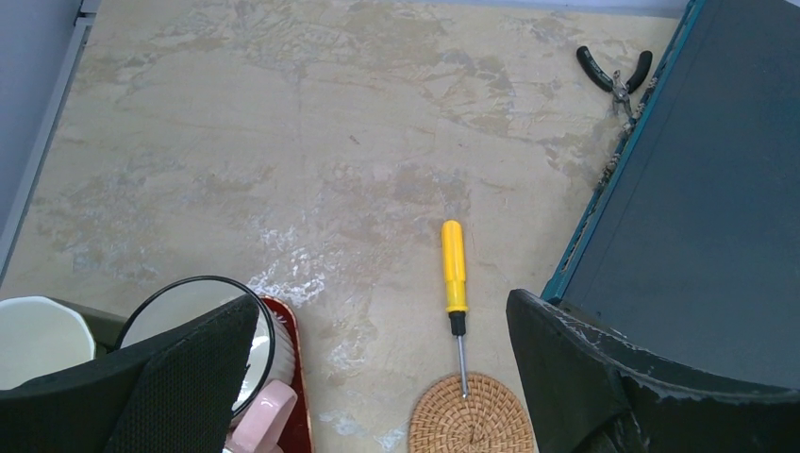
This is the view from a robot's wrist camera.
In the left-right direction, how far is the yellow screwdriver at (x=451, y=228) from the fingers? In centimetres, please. right by 4.8
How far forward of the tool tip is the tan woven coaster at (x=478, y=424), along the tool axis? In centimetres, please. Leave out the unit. 1.9
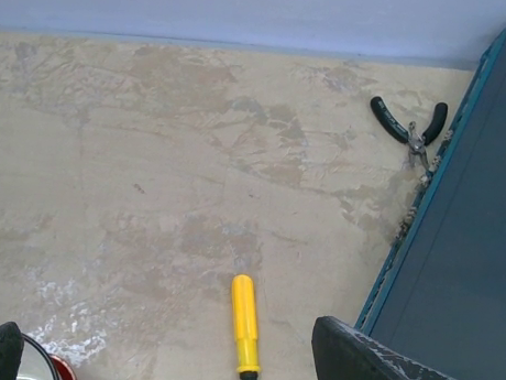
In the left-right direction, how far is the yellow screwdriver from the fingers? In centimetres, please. right by 4.8
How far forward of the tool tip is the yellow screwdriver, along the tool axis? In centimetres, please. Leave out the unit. 14.9
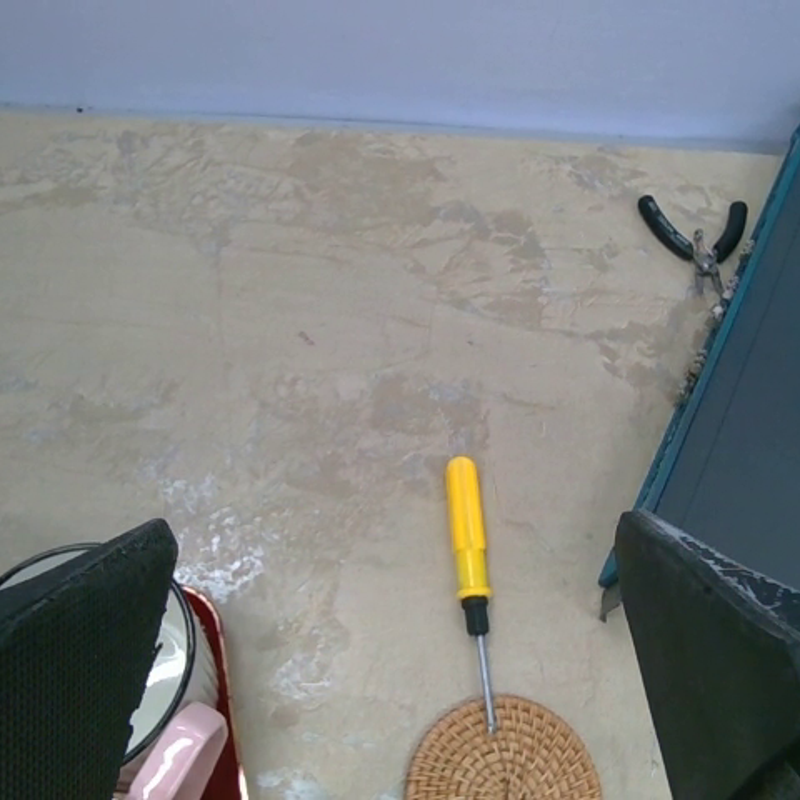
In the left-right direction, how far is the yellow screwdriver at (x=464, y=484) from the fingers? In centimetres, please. right by 2.3
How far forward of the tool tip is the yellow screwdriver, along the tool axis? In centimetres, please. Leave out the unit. 16.0
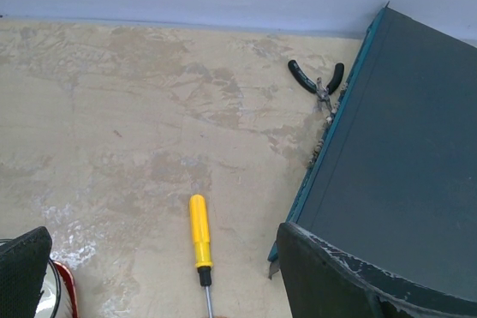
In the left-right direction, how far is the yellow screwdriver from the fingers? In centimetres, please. right by 2.3
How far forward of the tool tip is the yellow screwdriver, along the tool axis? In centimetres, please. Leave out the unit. 15.7
